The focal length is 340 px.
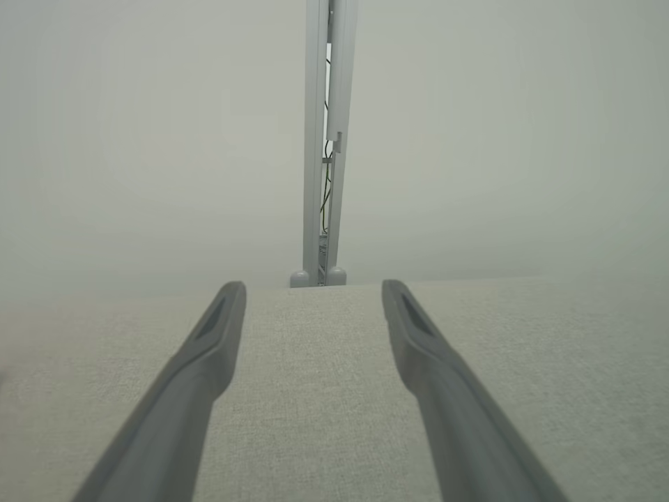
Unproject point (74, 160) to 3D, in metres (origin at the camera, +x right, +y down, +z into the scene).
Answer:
(-0.416, -0.146, 0.528)

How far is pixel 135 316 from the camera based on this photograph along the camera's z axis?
0.330 m

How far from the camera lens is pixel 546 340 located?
0.313m

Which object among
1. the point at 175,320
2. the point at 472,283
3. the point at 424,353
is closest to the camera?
the point at 424,353

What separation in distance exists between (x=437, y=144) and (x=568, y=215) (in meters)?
0.339

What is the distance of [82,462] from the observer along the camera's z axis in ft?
0.602

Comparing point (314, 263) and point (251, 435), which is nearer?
point (251, 435)

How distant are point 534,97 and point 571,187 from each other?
8.16 inches

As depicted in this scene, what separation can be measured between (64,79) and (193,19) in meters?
0.209

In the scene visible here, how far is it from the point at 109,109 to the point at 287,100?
272 mm

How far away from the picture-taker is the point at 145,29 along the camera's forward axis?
1.557 ft

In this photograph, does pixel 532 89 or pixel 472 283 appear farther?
pixel 532 89

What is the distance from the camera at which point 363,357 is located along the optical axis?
0.920 feet

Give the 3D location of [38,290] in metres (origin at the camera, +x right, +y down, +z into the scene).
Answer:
(-0.562, 0.074, 0.611)

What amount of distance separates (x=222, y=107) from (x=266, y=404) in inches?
18.43

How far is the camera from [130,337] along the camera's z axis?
0.972 feet

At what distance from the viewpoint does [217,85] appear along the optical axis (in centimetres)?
52.2

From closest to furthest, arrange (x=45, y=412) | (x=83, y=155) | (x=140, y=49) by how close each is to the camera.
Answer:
(x=45, y=412), (x=140, y=49), (x=83, y=155)

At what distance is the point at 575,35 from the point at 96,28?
740 millimetres

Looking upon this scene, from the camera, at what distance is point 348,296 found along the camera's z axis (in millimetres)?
383

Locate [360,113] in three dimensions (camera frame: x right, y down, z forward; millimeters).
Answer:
(44, -229, 585)

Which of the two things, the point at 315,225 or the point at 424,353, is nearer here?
the point at 424,353

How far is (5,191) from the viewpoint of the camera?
1.733ft
